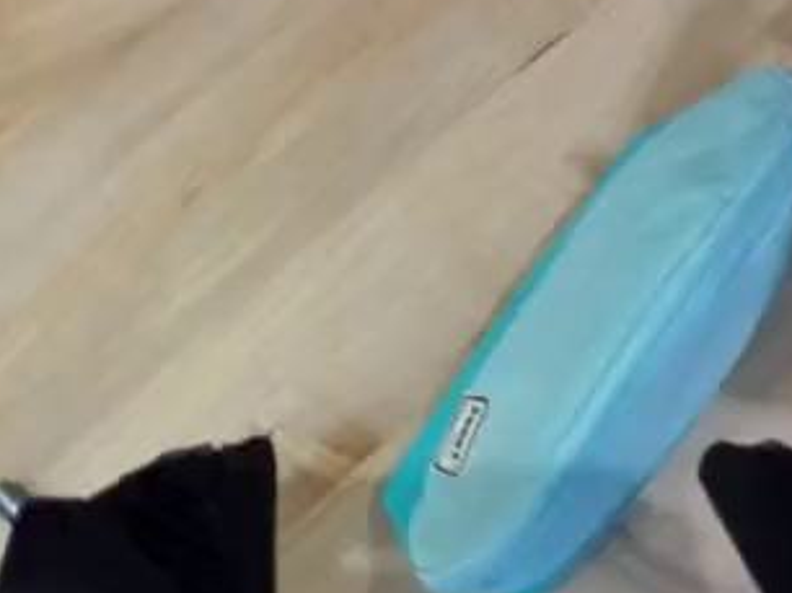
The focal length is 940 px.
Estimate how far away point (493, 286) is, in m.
0.42
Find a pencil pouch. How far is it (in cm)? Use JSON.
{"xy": [609, 348], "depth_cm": 32.8}
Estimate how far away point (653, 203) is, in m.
0.35
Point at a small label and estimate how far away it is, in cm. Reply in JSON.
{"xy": [472, 418], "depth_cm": 36.7}
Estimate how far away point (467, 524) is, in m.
0.33
